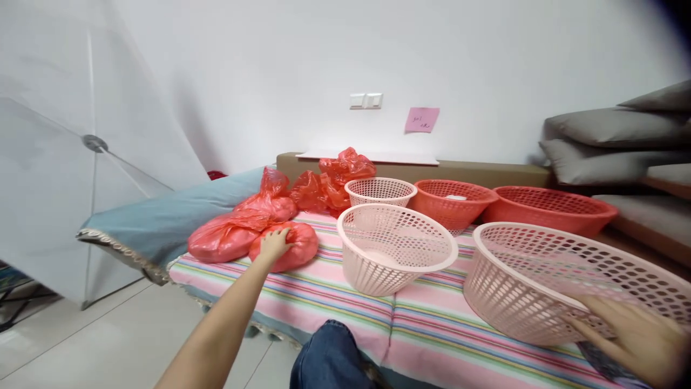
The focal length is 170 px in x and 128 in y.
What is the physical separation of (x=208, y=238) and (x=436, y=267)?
0.692m

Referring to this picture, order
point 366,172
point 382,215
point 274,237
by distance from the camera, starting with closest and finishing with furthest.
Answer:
point 274,237 → point 382,215 → point 366,172

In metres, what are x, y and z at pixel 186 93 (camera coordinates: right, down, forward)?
(-1.063, -0.945, 1.206)

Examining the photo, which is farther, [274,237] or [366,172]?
[366,172]

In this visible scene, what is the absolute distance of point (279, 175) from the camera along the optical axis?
87.1 centimetres

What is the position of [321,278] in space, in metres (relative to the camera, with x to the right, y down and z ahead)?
(-0.056, 0.357, 0.562)

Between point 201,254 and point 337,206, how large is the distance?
1.741 feet

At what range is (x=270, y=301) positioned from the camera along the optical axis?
500 mm

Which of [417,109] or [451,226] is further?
[417,109]

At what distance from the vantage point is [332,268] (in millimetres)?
600

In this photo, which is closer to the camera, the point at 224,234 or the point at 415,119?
the point at 224,234

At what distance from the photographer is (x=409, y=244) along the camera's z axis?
573 millimetres

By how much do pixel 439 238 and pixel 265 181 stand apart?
769 millimetres

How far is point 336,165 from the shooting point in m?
0.821

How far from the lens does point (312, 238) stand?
60.8 centimetres

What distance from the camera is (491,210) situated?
66.4 cm

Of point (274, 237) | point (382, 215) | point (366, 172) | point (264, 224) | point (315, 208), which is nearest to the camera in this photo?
point (274, 237)

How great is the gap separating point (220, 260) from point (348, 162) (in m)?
0.710

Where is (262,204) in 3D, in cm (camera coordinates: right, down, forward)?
(-36.2, 5.9, 81.6)

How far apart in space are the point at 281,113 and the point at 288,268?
1.237 meters

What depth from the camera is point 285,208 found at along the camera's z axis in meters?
0.868

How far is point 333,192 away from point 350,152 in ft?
0.984

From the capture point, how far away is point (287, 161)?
1088 millimetres
